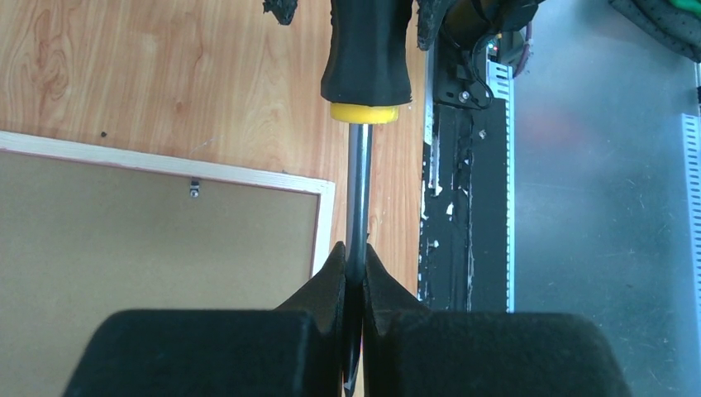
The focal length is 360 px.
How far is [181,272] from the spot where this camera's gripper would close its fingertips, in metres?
0.229

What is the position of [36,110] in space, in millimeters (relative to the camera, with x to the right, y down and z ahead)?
(-275, -79, 303)

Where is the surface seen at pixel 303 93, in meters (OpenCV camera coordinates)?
(-0.056, -0.115, 0.379)

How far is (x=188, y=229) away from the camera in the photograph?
0.320 meters

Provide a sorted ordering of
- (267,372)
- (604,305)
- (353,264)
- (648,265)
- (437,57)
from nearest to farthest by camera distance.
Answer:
(267,372), (353,264), (437,57), (604,305), (648,265)

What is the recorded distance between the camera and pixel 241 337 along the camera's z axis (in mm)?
33

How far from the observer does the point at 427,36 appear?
75mm

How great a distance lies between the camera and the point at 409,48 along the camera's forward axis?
0.427m

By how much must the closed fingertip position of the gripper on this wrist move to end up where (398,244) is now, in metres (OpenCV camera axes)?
(0.047, 0.028, 0.243)

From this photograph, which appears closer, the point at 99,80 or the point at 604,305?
the point at 99,80

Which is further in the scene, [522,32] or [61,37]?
[522,32]

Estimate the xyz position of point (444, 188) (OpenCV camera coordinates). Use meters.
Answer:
(0.102, -0.016, 0.418)

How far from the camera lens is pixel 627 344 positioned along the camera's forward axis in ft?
1.560

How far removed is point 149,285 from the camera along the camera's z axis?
0.999ft

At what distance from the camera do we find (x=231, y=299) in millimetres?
324

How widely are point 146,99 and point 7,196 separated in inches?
5.20

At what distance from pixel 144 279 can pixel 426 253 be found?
0.278 meters

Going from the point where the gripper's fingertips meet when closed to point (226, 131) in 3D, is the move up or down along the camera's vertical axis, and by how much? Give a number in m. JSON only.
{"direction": "up", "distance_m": 0.088}

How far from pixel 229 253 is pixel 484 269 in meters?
0.285

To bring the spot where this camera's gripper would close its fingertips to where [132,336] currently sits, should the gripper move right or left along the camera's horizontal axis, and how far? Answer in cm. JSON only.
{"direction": "left", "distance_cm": 2.0}

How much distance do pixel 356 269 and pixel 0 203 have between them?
1.087ft

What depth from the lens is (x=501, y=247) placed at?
431mm

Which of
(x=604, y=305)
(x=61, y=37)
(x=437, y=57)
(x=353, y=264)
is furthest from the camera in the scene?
(x=604, y=305)

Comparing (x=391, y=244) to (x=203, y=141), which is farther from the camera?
(x=391, y=244)

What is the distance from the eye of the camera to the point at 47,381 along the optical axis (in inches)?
10.87

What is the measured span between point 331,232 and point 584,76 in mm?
444
